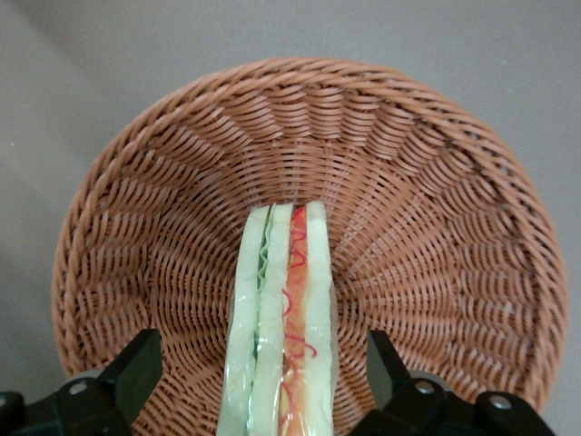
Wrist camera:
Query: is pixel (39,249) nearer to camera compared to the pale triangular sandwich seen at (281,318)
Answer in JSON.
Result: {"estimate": false}
